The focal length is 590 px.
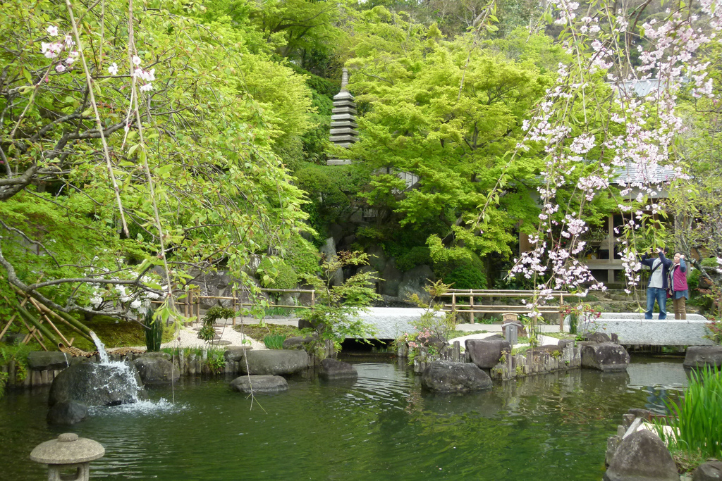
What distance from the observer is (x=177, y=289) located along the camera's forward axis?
3.86 meters

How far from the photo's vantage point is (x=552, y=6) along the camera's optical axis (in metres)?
2.41

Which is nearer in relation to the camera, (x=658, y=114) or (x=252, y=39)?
(x=658, y=114)

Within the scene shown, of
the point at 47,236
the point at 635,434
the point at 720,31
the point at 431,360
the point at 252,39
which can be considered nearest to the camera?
the point at 720,31

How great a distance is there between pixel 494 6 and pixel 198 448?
5.49m

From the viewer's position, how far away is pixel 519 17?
25.7 m

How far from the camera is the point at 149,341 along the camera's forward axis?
10.3 metres

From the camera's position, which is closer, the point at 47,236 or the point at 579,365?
the point at 47,236

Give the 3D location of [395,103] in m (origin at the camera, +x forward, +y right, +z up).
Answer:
(16.25, 0.97, 3.80)

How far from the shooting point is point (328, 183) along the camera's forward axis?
18.4m

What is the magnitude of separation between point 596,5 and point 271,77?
1295 cm

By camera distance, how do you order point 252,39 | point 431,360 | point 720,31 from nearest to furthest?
point 720,31
point 431,360
point 252,39

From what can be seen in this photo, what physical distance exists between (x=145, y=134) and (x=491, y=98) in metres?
14.0

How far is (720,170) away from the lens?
10.3m

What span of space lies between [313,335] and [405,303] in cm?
721

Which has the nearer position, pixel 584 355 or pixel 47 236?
pixel 47 236

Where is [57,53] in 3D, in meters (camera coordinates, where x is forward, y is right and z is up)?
(3.37, -1.74, 1.07)

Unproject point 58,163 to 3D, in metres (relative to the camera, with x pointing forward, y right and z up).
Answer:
(5.55, -2.86, 0.73)

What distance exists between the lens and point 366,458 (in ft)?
20.1

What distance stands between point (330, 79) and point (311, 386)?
17508 mm

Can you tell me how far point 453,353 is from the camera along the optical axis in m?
10.5

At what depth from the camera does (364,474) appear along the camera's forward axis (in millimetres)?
5691

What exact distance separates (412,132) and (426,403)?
382 inches
